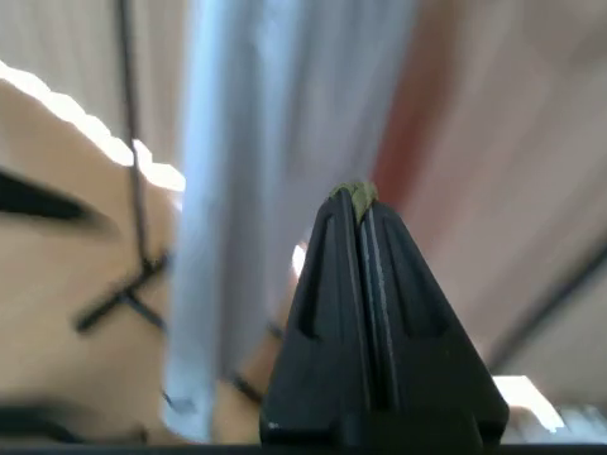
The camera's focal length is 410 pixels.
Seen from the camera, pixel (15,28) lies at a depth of 43 inches.
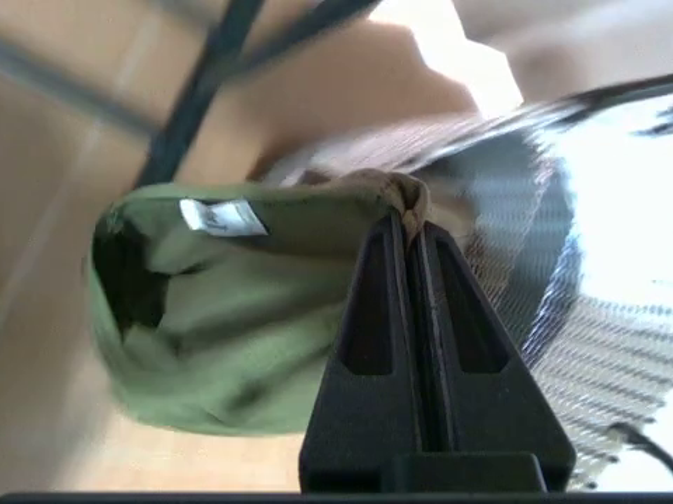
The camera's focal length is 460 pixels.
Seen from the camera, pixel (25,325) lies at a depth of 22 inches.
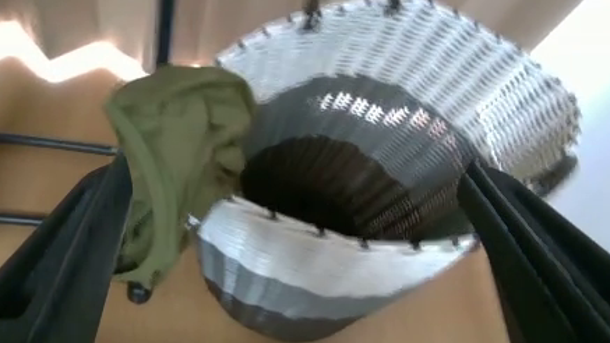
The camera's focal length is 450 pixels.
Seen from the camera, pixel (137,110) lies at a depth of 14 inches.
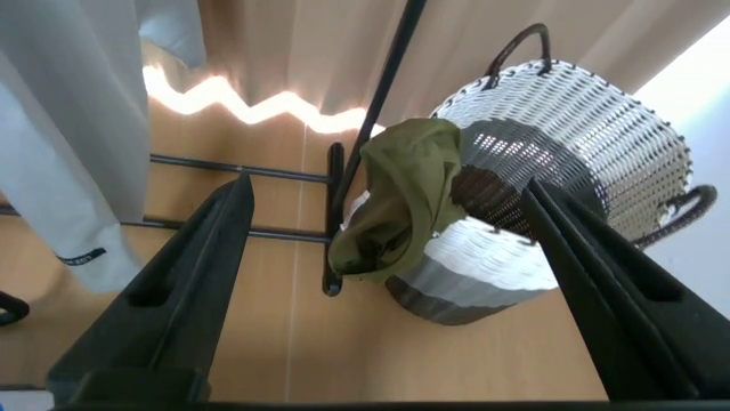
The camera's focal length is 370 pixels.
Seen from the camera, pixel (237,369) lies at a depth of 26 inches.
